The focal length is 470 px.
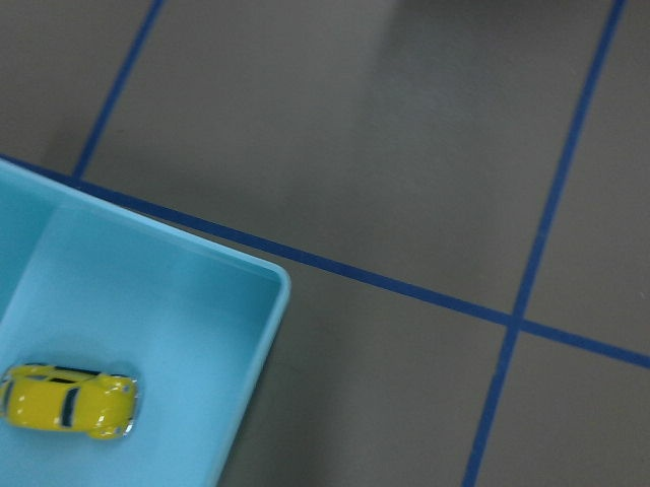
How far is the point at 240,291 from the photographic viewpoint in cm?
41.1

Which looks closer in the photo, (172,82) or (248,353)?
(248,353)

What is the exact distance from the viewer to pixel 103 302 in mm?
412

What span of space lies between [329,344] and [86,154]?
0.943ft

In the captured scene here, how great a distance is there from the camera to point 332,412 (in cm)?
40.3

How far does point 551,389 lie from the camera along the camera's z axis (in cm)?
40.2

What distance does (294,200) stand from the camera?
0.432 m

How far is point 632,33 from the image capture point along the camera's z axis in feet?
1.469

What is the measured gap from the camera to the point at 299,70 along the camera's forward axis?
451mm

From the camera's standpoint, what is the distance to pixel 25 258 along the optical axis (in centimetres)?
41.5

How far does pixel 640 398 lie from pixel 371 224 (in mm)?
274

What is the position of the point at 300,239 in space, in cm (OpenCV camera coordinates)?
(-2.3, -0.2, 42.6)

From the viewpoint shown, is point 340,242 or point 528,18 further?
point 528,18

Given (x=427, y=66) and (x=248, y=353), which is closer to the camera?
(x=248, y=353)

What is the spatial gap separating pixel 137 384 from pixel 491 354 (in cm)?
30.5

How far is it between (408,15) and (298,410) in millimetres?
384

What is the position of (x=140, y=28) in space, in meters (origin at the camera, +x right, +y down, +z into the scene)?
(-0.181, -0.209, 0.459)

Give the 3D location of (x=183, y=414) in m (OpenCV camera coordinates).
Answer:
(-0.120, 0.146, 0.395)

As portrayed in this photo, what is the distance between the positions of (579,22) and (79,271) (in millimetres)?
523

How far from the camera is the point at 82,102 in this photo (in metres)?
0.445

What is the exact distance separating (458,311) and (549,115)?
0.205 meters
